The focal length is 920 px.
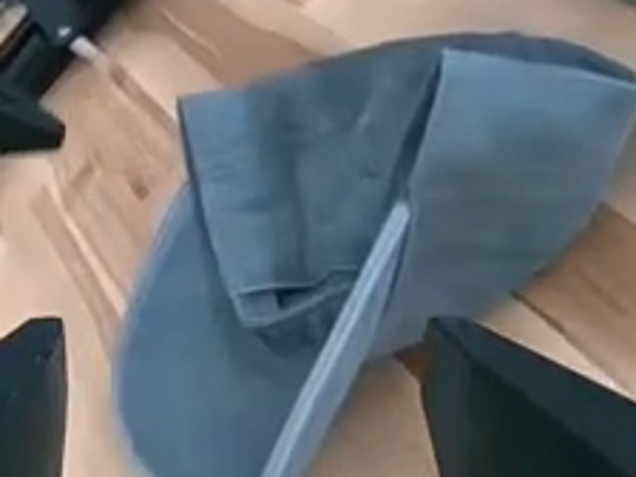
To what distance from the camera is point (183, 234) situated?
0.402 metres

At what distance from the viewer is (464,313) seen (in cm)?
33.1

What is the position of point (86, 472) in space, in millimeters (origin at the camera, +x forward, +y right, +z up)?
(420, -107, -108)

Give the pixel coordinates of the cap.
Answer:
[356, 282]

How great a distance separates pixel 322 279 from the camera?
381 mm

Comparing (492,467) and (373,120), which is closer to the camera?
(492,467)

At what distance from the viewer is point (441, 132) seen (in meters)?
0.274

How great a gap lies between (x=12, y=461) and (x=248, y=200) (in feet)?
1.044

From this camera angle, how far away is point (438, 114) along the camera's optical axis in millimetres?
273

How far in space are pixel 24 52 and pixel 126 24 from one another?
0.083 m

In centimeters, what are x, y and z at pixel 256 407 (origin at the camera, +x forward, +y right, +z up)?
(36.0, -2.5, -6.5)

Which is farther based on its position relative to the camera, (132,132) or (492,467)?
(132,132)

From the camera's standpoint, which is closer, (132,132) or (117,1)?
(132,132)

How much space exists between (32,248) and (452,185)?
0.337 metres

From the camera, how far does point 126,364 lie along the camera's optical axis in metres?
0.388

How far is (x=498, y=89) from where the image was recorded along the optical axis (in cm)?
27.5

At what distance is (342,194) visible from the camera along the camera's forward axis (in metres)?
0.390

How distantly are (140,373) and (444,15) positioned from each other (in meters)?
0.208
